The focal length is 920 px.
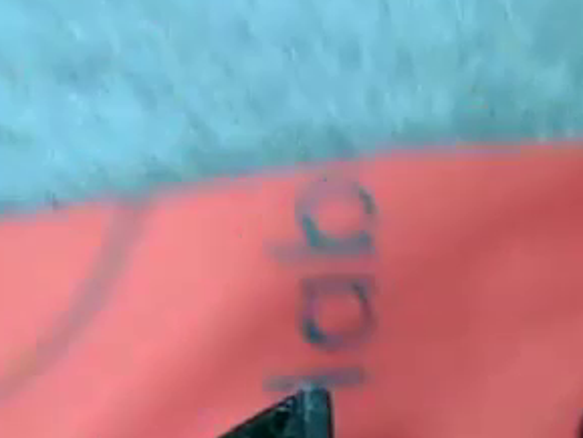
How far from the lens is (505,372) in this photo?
0.155m

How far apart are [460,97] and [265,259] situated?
0.050 meters

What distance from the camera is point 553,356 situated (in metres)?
0.156

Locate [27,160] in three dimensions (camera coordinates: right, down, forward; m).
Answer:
(-0.046, -0.010, 0.166)

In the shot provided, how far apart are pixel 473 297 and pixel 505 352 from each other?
0.011m

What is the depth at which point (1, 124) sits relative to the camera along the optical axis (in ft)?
0.548

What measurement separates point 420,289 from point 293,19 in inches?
2.24

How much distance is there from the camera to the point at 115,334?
0.529ft

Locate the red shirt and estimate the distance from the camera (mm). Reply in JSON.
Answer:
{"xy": [553, 299], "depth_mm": 158}

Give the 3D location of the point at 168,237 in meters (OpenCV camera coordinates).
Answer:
(-0.022, 0.003, 0.164)

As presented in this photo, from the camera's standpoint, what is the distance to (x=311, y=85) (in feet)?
0.568

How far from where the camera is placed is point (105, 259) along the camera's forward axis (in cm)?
16.4

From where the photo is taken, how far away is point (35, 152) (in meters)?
0.167

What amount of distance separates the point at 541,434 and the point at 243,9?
9.4 centimetres

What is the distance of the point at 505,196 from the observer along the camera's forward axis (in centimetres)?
16.0
